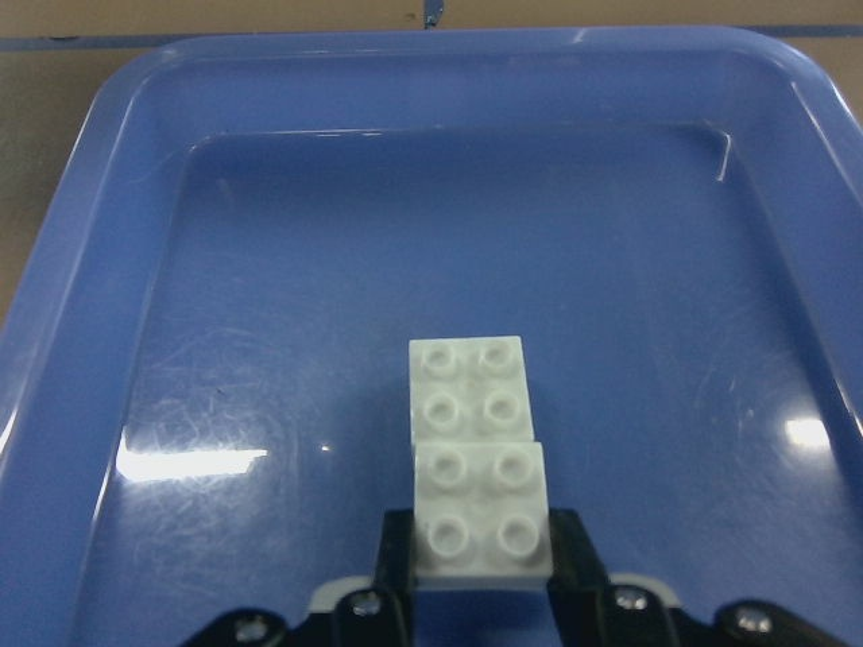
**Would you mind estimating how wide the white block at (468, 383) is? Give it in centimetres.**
around 3.1 cm

